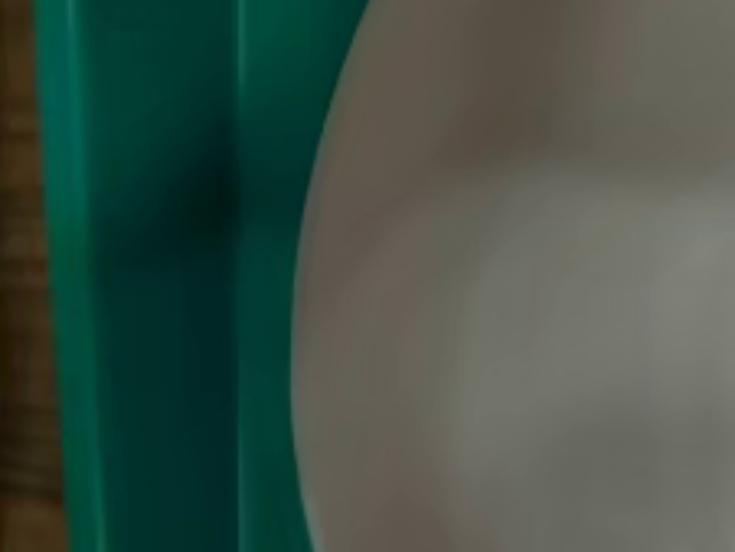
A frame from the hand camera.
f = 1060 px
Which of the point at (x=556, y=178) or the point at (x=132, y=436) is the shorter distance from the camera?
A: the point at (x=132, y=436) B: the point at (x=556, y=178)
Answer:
B: the point at (x=556, y=178)
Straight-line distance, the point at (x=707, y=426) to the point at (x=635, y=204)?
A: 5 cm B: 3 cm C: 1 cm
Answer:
B: 3 cm
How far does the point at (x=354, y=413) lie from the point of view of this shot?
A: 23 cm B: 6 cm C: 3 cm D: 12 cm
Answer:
D: 12 cm
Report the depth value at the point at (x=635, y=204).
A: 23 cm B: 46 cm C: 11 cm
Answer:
C: 11 cm
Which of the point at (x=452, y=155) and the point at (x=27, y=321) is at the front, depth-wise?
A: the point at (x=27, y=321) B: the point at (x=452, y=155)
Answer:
B: the point at (x=452, y=155)
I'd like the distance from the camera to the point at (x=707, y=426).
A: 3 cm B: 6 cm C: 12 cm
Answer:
C: 12 cm
